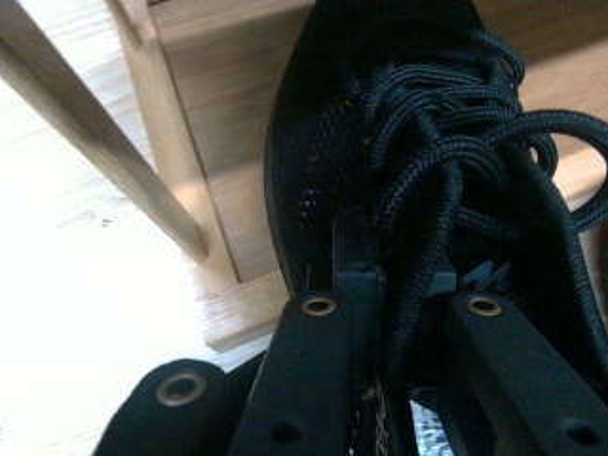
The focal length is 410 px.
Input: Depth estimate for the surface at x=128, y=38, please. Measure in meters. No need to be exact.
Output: about 0.24 meters
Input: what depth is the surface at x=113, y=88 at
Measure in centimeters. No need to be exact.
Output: about 24 centimeters
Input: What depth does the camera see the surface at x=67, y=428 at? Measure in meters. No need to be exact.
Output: about 0.17 meters
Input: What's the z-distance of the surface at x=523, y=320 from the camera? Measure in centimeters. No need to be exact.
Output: about 7 centimeters
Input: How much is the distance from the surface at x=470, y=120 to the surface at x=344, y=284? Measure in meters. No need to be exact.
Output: about 0.05 meters
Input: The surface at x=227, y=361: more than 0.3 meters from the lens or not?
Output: no
